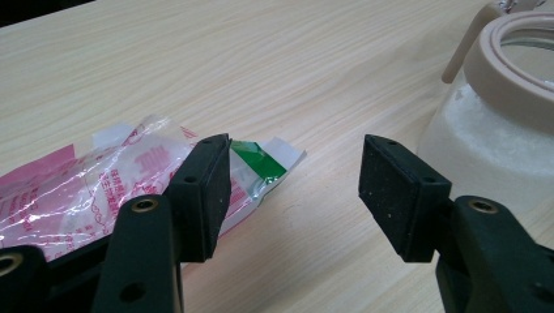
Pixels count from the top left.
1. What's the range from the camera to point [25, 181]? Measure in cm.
17.5 centimetres.
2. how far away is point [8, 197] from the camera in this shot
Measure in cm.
16.0 centimetres.
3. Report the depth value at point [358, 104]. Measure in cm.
24.7 centimetres.
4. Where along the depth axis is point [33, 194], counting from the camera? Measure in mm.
157 millimetres.
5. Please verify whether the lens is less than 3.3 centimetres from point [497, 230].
No.
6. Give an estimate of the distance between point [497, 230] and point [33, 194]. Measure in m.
0.207 metres.
